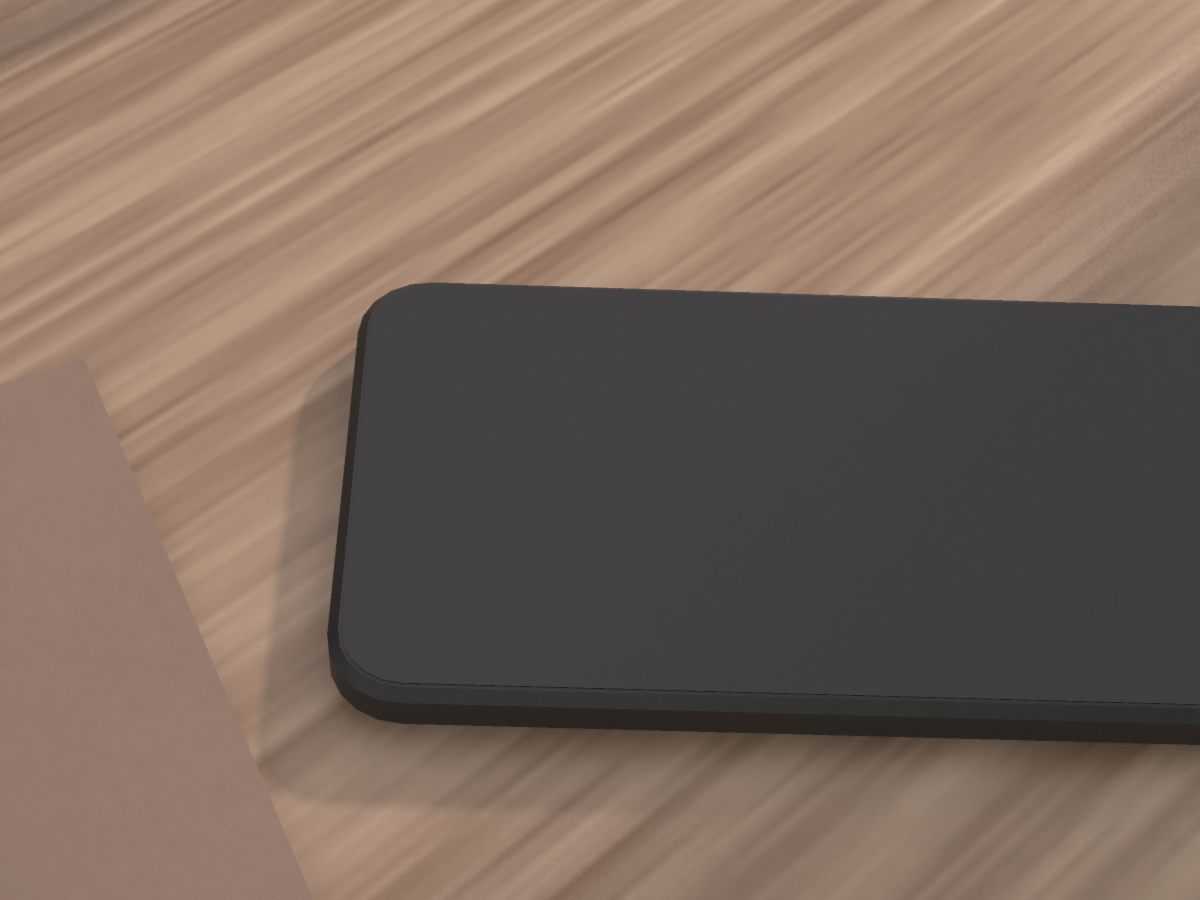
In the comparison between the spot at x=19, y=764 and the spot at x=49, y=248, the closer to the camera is the spot at x=19, y=764.
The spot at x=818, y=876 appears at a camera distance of 28.1 cm.
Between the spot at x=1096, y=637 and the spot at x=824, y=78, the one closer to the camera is the spot at x=1096, y=637.
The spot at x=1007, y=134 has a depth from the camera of 36.9 cm.
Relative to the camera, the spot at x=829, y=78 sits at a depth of 37.6 cm.
